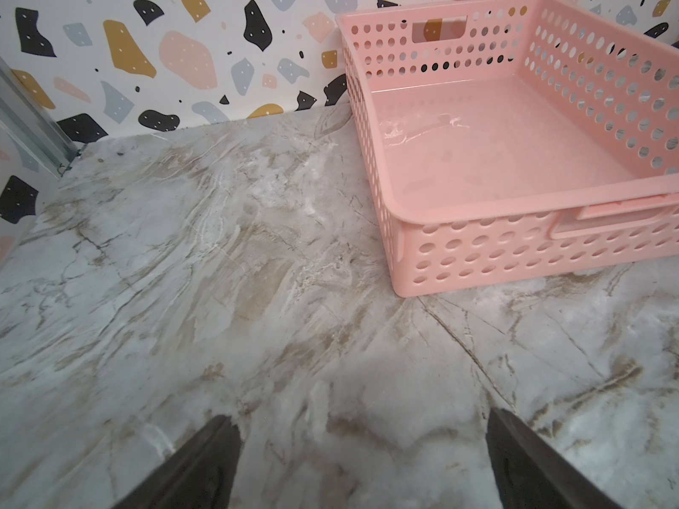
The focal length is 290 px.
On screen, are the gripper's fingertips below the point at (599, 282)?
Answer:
Yes.
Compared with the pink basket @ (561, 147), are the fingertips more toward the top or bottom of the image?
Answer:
The fingertips are nearer the bottom of the image than the pink basket @ (561, 147).
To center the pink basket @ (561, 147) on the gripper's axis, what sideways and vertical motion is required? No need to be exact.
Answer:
It's 0.20 m to the right and 0.06 m up in the gripper's frame.
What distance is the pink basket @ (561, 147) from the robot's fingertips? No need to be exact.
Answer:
Looks like 0.32 m.
